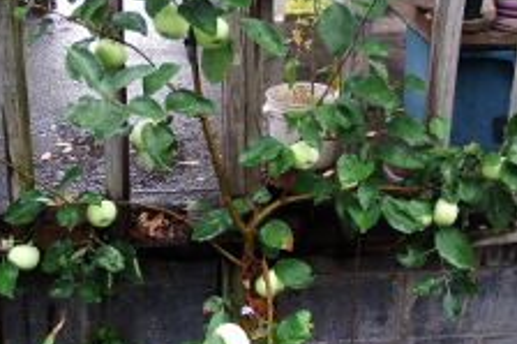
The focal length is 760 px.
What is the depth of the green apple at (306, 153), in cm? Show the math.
Endpoints: (291, 153), (319, 153)
Physical size ≈ 5.8 cm
Apparent size = 319 - 291 = 28 px
Depth = focal length * physical size / apparent size = 760 * 5.8 / 28 = 157.4 cm
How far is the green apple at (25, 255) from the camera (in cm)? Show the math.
Endpoints: (6, 256), (40, 256)
Physical size ≈ 7.5 cm
Apparent size = 40 - 6 = 34 px
Depth = focal length * physical size / apparent size = 760 * 7.5 / 34 = 167.6 cm
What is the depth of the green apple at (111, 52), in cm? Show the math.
Endpoints: (94, 53), (127, 53)
Physical size ≈ 6.4 cm
Apparent size = 127 - 94 = 33 px
Depth = focal length * physical size / apparent size = 760 * 6.4 / 33 = 147.4 cm
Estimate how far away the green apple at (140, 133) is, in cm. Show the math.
Endpoints: (148, 118), (136, 150)
Physical size ≈ 6.5 cm
Apparent size = sqrt((148 - 136)^2 + (150 - 118)^2) = 34 px
Depth = focal length * physical size / apparent size = 760 * 6.5 / 34 = 145.3 cm
